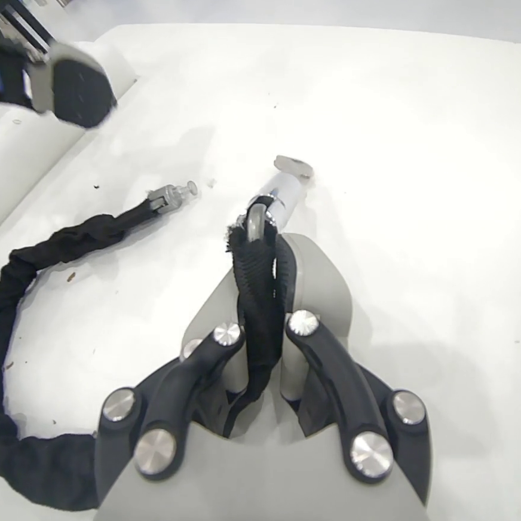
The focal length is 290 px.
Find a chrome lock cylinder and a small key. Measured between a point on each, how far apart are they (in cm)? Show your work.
Chrome lock cylinder: pixel (284, 192), depth ≈ 14.0 cm
Small key: pixel (294, 164), depth ≈ 18.1 cm
Offset in the image plane ≈ 2.9 cm
Depth offset = 18.1 - 14.0 = 4.1 cm
Straight-line distance = √(offset in the image plane² + depth offset²) = √(2.9² + 4.1²) = 5.0 cm
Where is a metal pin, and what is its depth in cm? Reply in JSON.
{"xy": [174, 195], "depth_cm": 21.0}
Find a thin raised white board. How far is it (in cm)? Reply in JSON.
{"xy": [21, 150], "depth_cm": 30.1}
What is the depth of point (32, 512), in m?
0.150
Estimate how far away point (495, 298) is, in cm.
11.5
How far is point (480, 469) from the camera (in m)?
0.095
